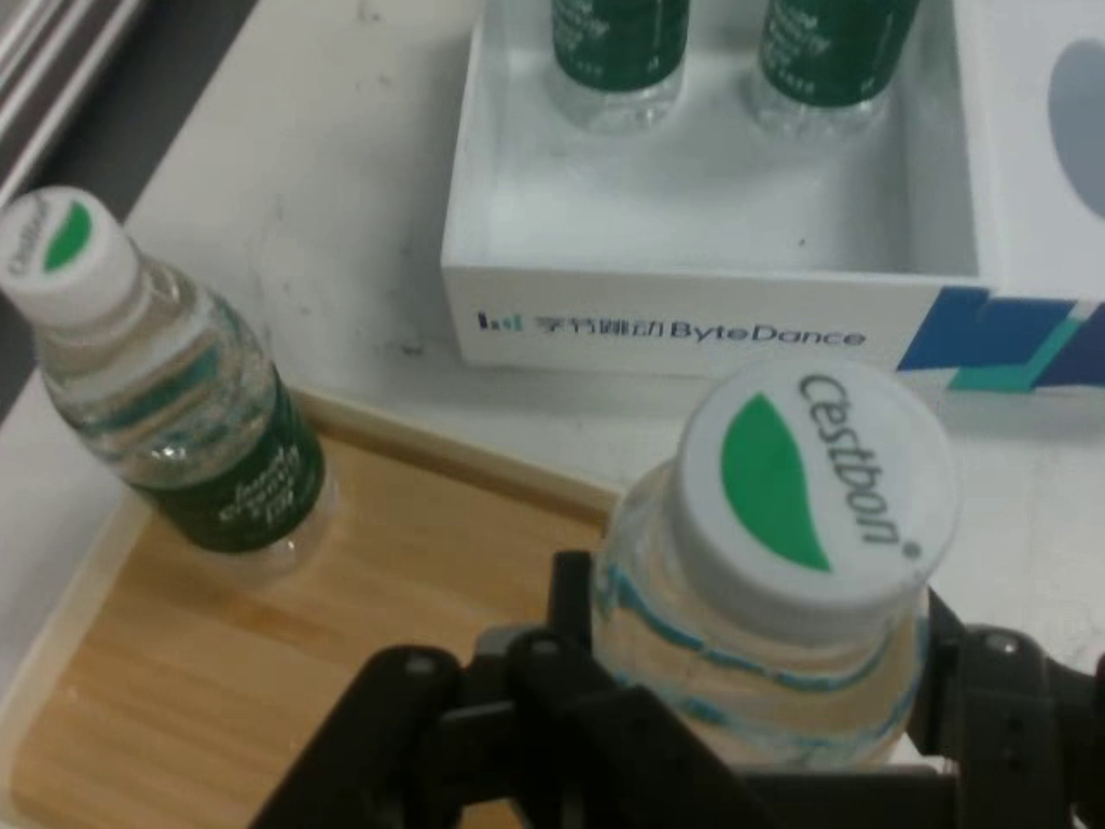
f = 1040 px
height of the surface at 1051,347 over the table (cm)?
Its height is 3.8 centimeters.
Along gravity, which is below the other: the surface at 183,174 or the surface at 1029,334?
It's the surface at 183,174.
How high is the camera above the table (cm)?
It's 39.2 centimeters up.
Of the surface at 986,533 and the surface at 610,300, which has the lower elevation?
The surface at 986,533 is lower.
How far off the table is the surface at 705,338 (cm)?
It's 3.2 centimeters up.
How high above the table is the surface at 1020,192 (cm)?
Its height is 7.2 centimeters.
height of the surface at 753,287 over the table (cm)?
Its height is 6.9 centimeters.
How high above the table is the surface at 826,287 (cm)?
It's 7.2 centimeters up.
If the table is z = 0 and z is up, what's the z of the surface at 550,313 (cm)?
Its height is 4.7 centimeters.
